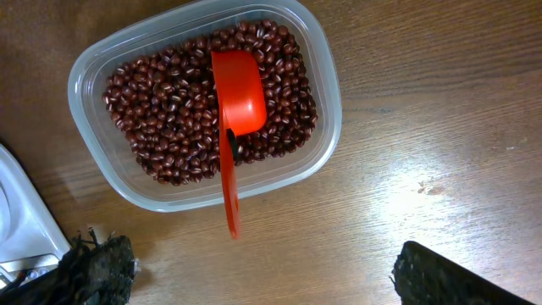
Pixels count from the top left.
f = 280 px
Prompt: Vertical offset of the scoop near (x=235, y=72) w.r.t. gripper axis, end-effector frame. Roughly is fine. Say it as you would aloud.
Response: up by forty-six millimetres

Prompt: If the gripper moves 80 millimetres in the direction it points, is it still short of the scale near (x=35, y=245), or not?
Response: yes

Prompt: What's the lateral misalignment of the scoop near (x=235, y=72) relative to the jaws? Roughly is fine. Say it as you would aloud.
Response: left by twenty-one millimetres

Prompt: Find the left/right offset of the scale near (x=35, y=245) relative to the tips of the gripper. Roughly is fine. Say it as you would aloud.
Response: left by two hundred thirty-five millimetres

